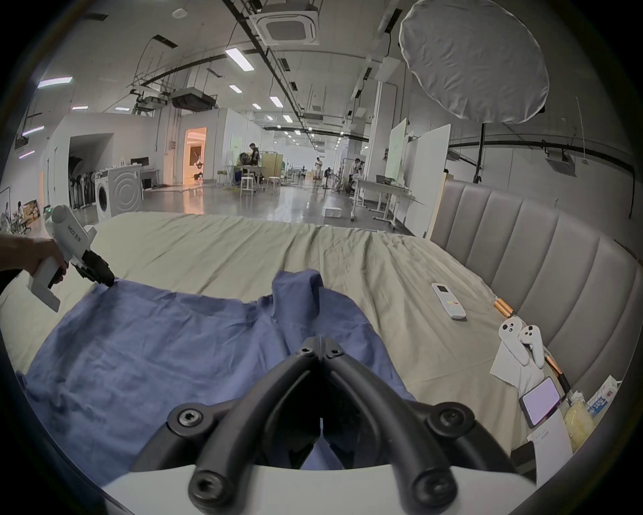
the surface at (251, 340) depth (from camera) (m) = 0.26
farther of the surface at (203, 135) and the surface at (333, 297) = surface at (203, 135)
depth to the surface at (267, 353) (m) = 0.25
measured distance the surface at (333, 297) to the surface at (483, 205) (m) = 0.69
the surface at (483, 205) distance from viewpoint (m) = 0.55
